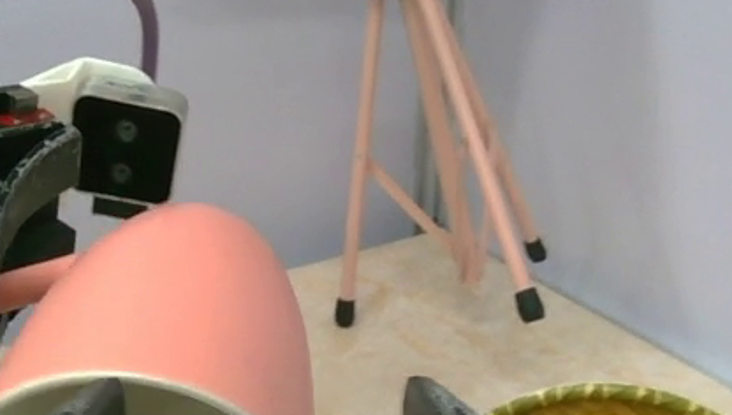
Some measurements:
Roughly how far is point (493, 4) from point (380, 211) in the actual scene? Answer in centimeters.
Answer: 26.5 centimetres
i need the depth for point (493, 4)
Answer in centimeters.
Answer: 85.9 centimetres
What is the depth value of point (155, 315)? Answer in centimeters.
Answer: 16.4 centimetres
whether point (419, 2) is farther from the viewer than point (234, 111)
True or false?
Answer: false
What's the range from the camera to point (380, 211)? Answer in centimeters.
Answer: 94.5 centimetres
Does the camera see point (512, 361) from a shorter distance than point (386, 30)? True or false?
Answer: true
